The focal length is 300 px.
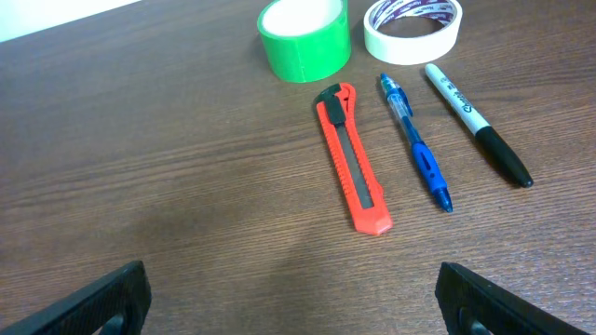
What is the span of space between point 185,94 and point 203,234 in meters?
0.182

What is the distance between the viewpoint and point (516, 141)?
22.0 centimetres

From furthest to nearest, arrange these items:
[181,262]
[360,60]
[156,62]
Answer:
[156,62] → [360,60] → [181,262]

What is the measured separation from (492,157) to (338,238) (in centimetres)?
12.6

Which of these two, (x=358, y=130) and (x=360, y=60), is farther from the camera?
(x=360, y=60)

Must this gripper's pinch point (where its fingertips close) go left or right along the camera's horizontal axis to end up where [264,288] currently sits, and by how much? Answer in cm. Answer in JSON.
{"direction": "left", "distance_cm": 2.1}

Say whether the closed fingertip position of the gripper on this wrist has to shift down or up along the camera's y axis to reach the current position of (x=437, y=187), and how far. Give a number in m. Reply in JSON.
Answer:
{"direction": "up", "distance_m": 0.021}

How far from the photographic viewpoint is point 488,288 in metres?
0.074

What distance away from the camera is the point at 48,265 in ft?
0.817

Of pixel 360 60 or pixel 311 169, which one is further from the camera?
pixel 360 60

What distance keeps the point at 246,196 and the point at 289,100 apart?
0.359 ft

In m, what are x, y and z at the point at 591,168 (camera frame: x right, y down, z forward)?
(0.195, 0.002, 0.197)

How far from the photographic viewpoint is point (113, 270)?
0.766 ft

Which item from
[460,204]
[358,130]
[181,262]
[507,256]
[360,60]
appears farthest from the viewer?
[360,60]

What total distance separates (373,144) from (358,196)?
5.3 cm

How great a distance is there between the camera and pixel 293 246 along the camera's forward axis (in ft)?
0.696

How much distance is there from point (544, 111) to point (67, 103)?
1.691ft

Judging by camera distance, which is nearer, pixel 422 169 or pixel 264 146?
pixel 422 169

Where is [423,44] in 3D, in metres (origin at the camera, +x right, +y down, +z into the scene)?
(0.117, -0.112, 0.274)

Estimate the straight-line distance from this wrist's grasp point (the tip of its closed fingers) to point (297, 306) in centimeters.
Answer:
10.8

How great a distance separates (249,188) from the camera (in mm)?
249

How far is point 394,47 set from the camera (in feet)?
0.928

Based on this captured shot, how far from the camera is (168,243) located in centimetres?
23.6

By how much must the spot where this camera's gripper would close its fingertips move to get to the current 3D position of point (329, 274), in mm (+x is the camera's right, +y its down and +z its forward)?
(22, 36, 101)

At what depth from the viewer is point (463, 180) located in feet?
0.695

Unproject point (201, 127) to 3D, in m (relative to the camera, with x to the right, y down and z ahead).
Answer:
(-0.095, -0.040, 0.306)

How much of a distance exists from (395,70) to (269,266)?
21.5 cm
